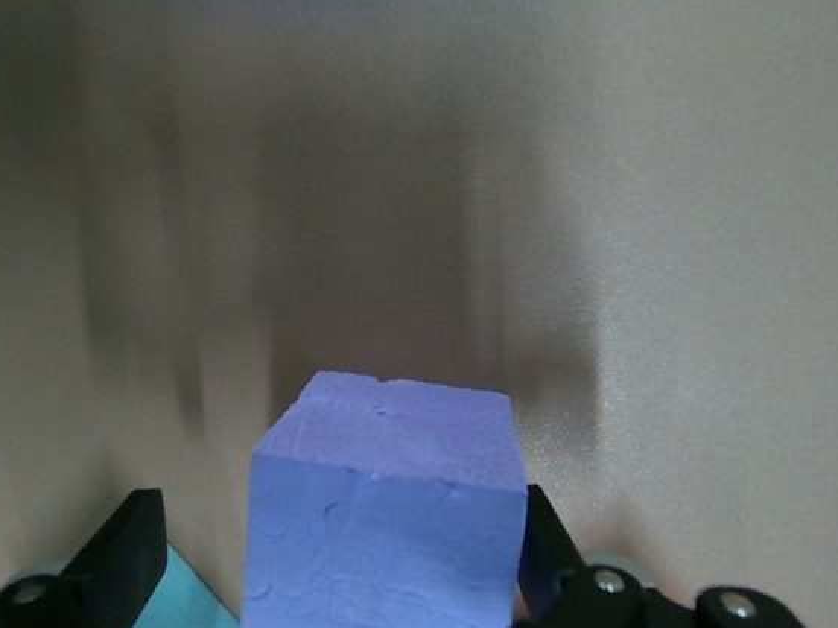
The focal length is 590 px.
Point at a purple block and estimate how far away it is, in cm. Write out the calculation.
Pixel: (390, 484)
Opposite edges: (250, 505), (524, 522)
Apparent size = sqrt((524 - 250)^2 + (522 - 505)^2) = 275 px
Real size: about 5.4 cm
Depth = focal length * real size / apparent size = 590 * 5.4 / 275 = 11.6 cm
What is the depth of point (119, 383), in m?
0.185
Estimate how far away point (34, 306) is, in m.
0.187
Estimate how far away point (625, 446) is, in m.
0.166
